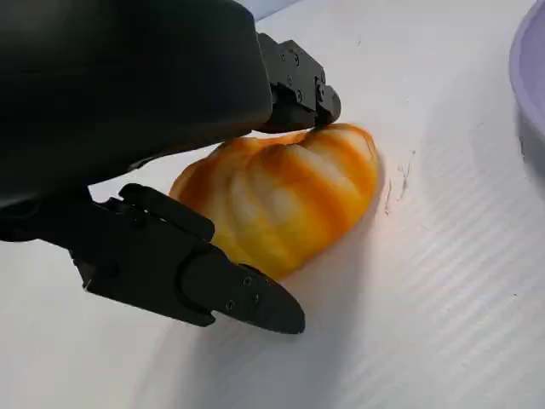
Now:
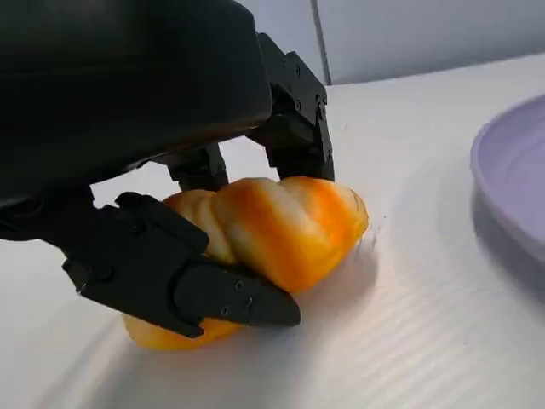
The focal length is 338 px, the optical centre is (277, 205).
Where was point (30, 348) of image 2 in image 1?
[103, 343]
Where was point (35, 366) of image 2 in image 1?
[111, 360]
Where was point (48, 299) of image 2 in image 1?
hidden
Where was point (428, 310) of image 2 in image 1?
[471, 263]
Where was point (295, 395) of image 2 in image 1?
[338, 372]
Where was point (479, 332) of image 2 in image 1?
[532, 284]
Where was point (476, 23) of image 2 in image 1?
out of view
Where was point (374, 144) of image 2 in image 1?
[394, 58]
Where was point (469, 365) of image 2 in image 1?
[521, 324]
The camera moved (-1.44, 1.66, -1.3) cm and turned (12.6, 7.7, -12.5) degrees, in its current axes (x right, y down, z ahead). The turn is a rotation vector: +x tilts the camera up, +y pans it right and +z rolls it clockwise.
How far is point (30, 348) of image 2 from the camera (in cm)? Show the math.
In image 1: (103, 343)
Lens distortion: small
Without the rotation = (103, 343) rotated by (-12.6, -7.7, 12.5) degrees = (-27, 400)
Disparity in x = -27 - 30 = -57 px
Pixels from centre = -27 - 277 = -304 px
Depth = (focal length · move right - pixels from centre · move ahead) / disparity = (338 · (-1.44) - (-304) · (-1.3)) / (-57) = (-486.72 - 395.2) / (-57) = -881.92 / (-57) = 15.5 cm
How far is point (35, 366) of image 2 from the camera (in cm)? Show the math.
In image 1: (111, 360)
Lens distortion: small
Without the rotation = (111, 360) rotated by (-12.6, -7.7, 12.5) degrees = (-25, 425)
Disparity in x = -25 - 35 = -60 px
Pixels from centre = -25 - 277 = -302 px
Depth = (focal length · move right - pixels from centre · move ahead) / disparity = (338 · (-1.44) - (-302) · (-1.3)) / (-60) = (-486.72 - 392.6) / (-60) = -879.32 / (-60) = 14.7 cm
